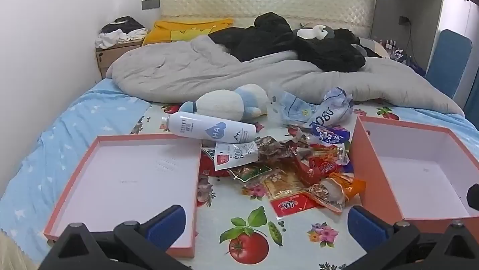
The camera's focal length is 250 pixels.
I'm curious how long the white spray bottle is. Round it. 0.23 metres
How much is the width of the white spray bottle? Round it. 0.05 metres
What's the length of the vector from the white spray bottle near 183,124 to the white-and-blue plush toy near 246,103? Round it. 0.20 metres
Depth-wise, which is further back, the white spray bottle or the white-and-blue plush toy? the white-and-blue plush toy
